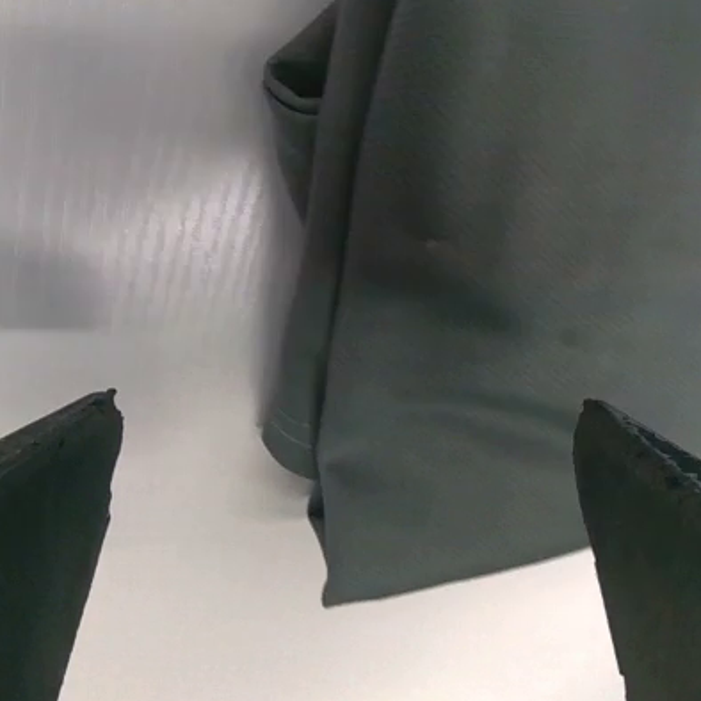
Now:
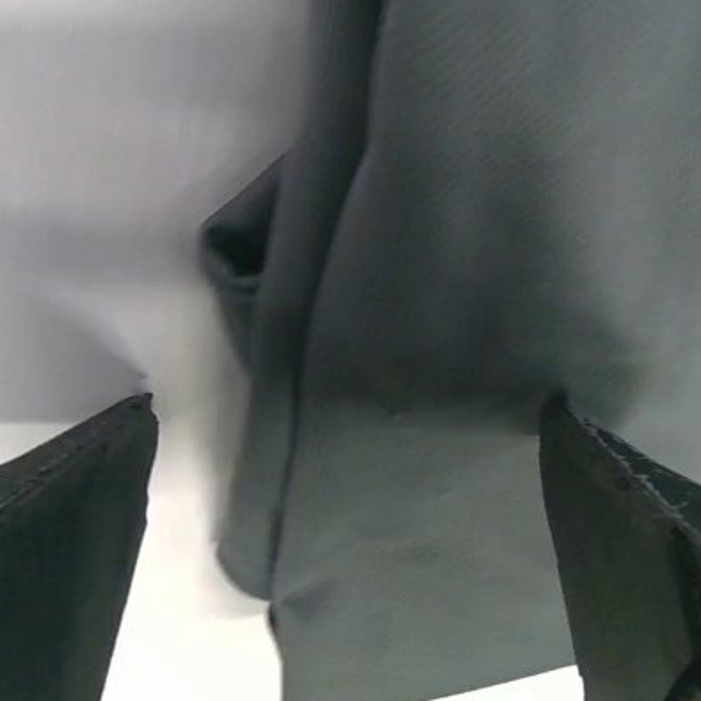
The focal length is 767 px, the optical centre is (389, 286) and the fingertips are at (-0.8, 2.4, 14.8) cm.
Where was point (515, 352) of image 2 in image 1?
[533, 229]
